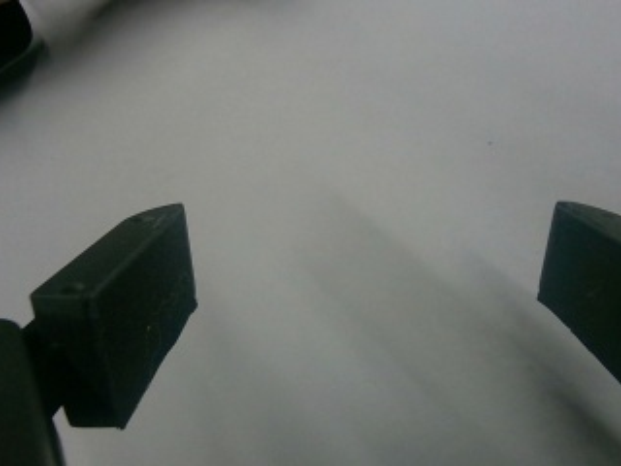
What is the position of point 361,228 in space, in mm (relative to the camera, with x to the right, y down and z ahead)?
(18, -2, 145)

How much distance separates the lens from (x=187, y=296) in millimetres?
97

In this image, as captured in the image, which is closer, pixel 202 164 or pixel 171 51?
pixel 202 164

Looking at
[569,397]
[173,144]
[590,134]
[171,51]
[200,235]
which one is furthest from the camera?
[171,51]

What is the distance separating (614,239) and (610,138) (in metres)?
0.078

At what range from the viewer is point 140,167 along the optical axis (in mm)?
198

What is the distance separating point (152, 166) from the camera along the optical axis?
0.196m

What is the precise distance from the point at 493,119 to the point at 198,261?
0.120m

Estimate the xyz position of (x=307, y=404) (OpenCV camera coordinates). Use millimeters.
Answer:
(-1, 51, 126)

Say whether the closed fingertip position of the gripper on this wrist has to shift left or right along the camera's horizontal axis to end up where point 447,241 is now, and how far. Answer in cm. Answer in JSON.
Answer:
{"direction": "right", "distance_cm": 2.8}

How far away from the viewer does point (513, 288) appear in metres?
0.119

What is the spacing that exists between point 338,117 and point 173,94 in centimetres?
9.3

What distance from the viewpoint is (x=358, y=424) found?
11.8 centimetres

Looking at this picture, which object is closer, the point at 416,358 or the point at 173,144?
the point at 416,358

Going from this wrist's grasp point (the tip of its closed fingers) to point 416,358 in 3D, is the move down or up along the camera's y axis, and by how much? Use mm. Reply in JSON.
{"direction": "down", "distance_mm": 30}

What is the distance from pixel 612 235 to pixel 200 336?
0.411ft

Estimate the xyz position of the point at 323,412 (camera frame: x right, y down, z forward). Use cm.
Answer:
(0.4, 5.3, 12.3)

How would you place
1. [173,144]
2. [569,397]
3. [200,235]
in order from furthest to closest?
[173,144]
[200,235]
[569,397]

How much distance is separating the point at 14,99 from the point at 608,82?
30.8 centimetres

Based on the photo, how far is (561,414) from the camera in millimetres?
102

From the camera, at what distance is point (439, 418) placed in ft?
0.366

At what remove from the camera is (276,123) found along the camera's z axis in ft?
0.593

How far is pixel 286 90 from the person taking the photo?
0.615ft

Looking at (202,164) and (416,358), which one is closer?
(416,358)

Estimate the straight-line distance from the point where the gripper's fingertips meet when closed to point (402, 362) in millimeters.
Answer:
35

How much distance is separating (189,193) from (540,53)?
0.148 meters

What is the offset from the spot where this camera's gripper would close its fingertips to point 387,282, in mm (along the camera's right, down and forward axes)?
(9, 9, 22)
